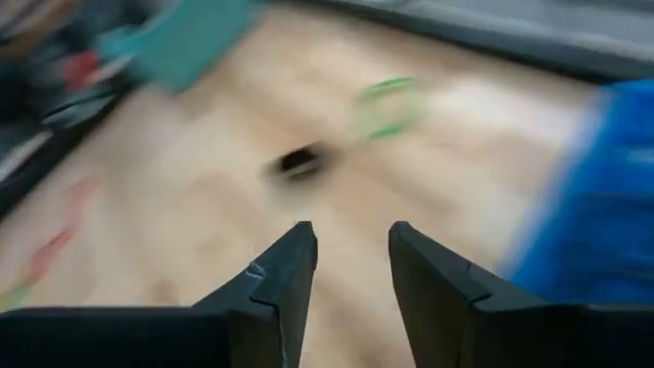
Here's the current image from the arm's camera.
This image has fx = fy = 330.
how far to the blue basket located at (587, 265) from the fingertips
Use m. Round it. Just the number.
0.15
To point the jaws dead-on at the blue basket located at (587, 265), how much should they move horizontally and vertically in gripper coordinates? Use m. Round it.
right: 0.13, then down: 0.05
